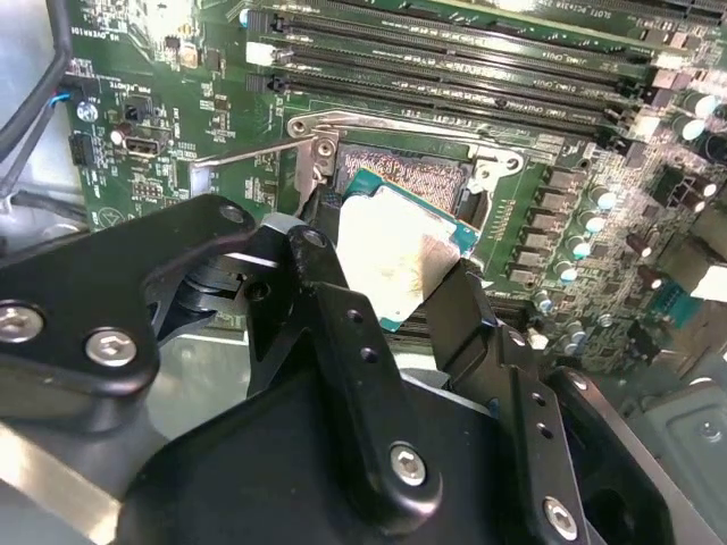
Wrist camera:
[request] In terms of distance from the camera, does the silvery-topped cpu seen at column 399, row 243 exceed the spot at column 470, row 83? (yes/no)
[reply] no
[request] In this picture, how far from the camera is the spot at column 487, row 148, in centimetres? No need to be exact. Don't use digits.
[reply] nineteen centimetres
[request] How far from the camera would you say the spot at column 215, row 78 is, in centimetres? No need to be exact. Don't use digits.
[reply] eighteen centimetres
